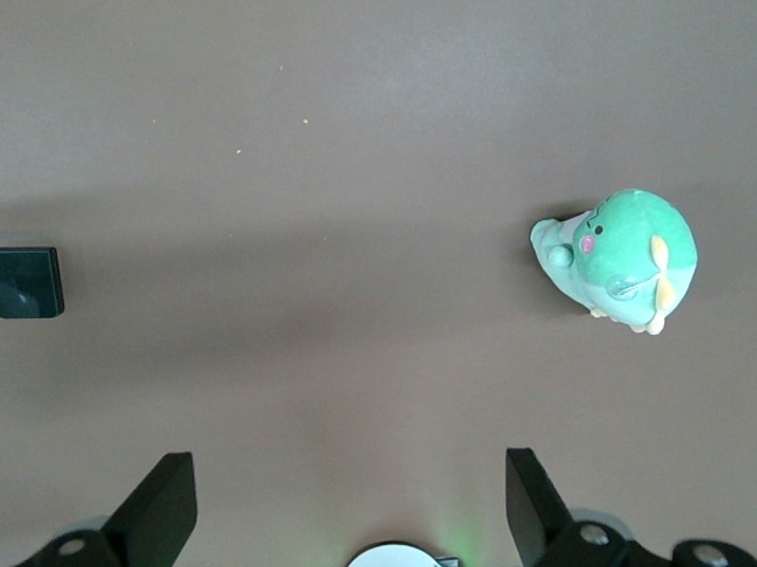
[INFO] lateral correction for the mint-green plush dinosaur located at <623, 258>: right
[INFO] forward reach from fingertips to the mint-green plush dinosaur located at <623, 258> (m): 0.298
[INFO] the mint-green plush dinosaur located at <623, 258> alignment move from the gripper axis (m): right 0.220; up 0.033
